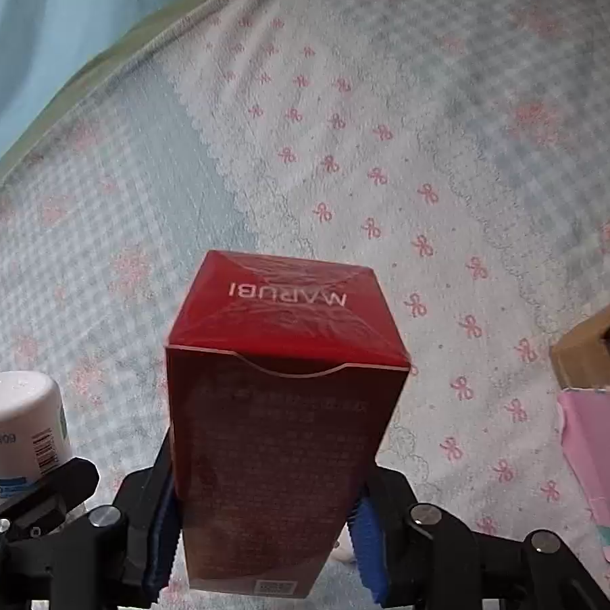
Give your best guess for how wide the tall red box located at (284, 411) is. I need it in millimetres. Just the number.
41
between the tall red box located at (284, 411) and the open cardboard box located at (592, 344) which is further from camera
open cardboard box
